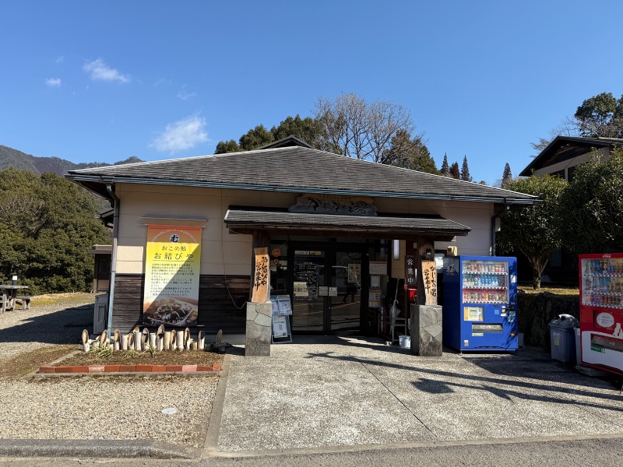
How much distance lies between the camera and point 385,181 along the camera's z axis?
32.3 feet

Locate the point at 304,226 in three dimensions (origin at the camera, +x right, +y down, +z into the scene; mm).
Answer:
(-149, -149, 7922)

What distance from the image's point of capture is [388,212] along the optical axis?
9727 mm

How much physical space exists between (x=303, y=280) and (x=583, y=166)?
7.67 metres

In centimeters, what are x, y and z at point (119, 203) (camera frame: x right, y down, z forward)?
(-427, -67, 873)

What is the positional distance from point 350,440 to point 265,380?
95.2 inches

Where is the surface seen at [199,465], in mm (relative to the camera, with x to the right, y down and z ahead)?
(-1060, 2198, 3721)

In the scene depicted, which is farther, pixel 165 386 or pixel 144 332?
pixel 144 332

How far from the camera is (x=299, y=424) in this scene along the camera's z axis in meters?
4.70

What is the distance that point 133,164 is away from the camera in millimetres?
9094

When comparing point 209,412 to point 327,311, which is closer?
point 209,412

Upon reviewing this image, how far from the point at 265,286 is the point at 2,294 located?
50.7 feet

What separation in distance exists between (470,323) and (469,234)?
248 centimetres

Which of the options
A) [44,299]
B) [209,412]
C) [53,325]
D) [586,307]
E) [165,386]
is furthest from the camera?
[44,299]

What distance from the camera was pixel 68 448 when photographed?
12.7 feet

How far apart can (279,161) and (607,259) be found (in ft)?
24.6

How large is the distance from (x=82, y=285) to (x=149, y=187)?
77.5ft

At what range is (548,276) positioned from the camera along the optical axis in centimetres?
2092

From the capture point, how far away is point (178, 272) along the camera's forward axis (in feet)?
28.9

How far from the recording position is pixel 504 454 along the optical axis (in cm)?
405

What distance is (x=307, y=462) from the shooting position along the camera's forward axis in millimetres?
3809

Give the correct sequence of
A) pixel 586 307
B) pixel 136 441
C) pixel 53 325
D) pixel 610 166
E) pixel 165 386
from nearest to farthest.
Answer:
1. pixel 136 441
2. pixel 165 386
3. pixel 586 307
4. pixel 610 166
5. pixel 53 325
